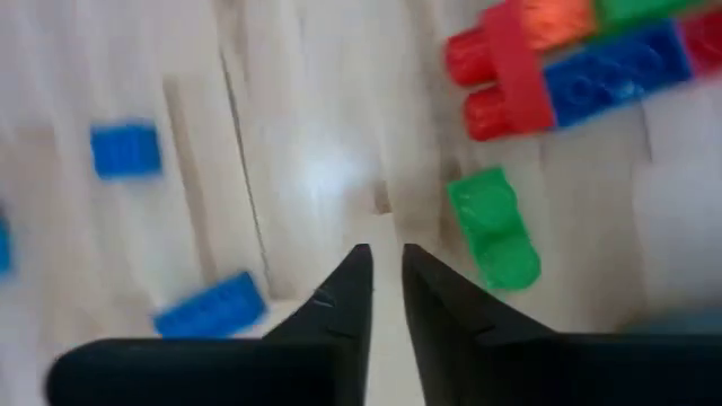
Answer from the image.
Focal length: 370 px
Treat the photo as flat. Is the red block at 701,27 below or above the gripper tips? Above.
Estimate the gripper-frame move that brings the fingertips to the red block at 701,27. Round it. Right: 6 inches / up: 3 inches / forward: 4 inches.
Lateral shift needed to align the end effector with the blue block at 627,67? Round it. Right: 5 inches.
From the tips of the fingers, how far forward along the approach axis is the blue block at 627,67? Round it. Approx. 4 inches.
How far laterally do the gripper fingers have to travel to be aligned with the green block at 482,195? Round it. Right: 2 inches.
